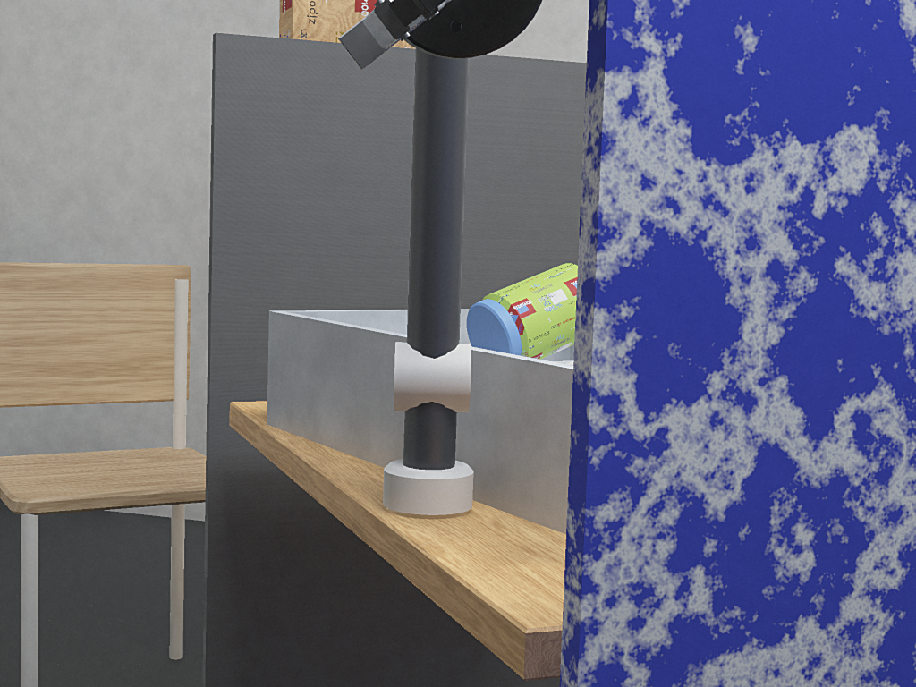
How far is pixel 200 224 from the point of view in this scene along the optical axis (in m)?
4.01

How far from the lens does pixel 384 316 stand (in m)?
1.43

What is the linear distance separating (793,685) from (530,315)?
0.67 meters

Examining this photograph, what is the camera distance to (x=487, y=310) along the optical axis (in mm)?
1309

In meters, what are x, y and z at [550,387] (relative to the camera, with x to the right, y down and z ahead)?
(0.068, 0.032, 0.956)

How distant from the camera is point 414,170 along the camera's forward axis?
0.98 meters

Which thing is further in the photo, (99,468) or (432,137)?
(99,468)

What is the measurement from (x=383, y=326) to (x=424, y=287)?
0.46m

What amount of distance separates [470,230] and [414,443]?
2.469 feet

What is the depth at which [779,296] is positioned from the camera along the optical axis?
2.150 feet

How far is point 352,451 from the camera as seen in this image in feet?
4.00

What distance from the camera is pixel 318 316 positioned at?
1.39 meters

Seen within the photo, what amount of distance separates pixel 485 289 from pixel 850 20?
108.2cm

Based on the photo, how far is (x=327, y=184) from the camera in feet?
5.35

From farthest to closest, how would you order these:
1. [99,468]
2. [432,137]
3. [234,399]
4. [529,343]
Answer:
[99,468], [234,399], [529,343], [432,137]

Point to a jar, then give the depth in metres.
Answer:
(528,315), 1.307 metres

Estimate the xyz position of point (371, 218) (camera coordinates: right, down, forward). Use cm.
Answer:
(-10.9, -15.8, 165.6)

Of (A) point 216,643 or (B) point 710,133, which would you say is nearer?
(B) point 710,133
